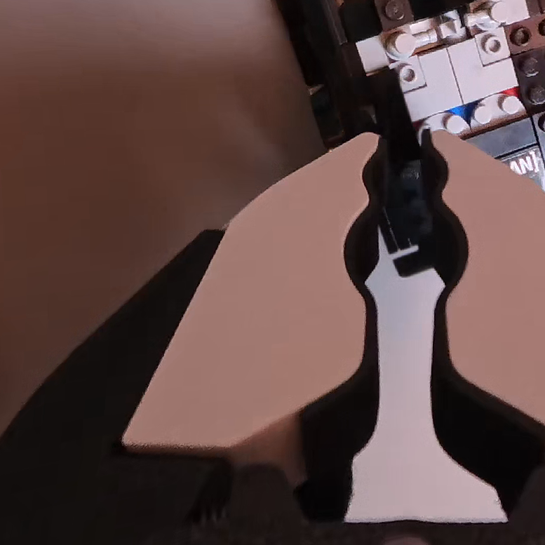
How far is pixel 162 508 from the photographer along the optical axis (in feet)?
0.221

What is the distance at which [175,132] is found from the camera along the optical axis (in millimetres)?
174

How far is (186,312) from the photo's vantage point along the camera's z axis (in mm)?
87

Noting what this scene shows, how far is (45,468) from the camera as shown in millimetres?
73

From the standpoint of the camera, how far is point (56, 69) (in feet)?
0.559

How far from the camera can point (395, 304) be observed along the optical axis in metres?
0.188

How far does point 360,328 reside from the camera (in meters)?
0.079

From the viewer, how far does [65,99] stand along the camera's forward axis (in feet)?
0.568

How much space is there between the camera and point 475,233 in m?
0.090
